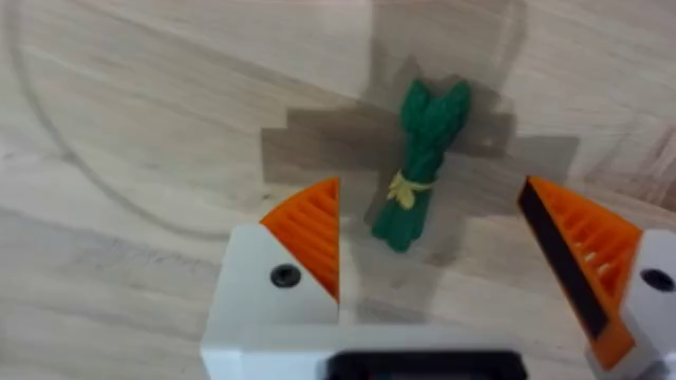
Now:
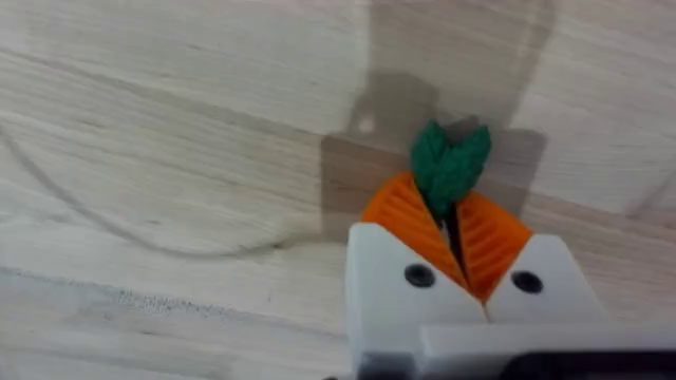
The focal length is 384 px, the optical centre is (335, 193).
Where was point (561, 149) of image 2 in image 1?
[524, 112]
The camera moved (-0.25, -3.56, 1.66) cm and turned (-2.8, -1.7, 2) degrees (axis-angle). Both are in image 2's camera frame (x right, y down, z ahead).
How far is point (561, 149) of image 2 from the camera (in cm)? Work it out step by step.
In image 1: (524, 112)
Lens distortion: small
Corrected for the turn = (524, 112) rotated by (2.8, 1.7, -2) degrees = (537, 84)
Disparity in y = 84 - 149 = -65 px
Pixels from centre = 84 - 193 = -109 px
Depth = (focal length · move down - pixels from centre · move ahead) / disparity = (384 · (-3.56) - (-109) · 1.66) / (-65) = (-1367.04 - (-180.94)) / (-65) = -1186.1 / (-65) = 18.2 cm
